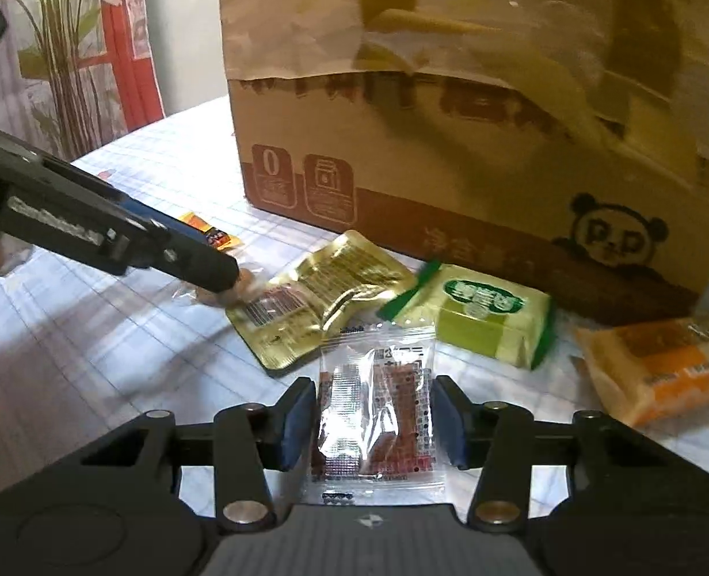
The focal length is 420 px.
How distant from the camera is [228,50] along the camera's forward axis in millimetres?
223

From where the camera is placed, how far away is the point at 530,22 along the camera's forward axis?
132mm

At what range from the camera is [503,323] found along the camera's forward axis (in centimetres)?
17.6

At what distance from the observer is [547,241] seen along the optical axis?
0.18m

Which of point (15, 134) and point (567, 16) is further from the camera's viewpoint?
point (15, 134)

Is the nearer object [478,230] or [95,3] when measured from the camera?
[478,230]

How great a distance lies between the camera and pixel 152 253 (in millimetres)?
150

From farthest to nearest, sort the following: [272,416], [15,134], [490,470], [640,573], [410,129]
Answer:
[15,134]
[410,129]
[272,416]
[490,470]
[640,573]

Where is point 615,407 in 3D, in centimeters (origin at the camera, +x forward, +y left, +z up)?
(13.6, -9.8, -4.6)

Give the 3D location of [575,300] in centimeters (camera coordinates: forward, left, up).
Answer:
(19.2, -10.8, -0.6)

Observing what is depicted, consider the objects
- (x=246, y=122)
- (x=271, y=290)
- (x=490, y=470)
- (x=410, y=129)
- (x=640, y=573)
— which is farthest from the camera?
(x=246, y=122)

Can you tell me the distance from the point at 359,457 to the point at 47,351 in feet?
0.61

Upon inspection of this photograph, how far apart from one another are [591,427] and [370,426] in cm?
7.4

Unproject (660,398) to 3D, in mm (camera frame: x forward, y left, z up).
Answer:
(126, -113, -42)

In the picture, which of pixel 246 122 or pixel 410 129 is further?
pixel 246 122

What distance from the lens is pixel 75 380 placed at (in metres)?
0.18

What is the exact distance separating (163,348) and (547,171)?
196mm

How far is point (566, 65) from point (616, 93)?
0.02 metres

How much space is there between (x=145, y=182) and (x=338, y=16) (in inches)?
10.37

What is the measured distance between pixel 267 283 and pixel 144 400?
0.300 ft

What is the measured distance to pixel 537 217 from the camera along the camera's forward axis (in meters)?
0.18

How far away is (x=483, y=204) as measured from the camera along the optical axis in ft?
0.64

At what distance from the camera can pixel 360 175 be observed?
8.89 inches
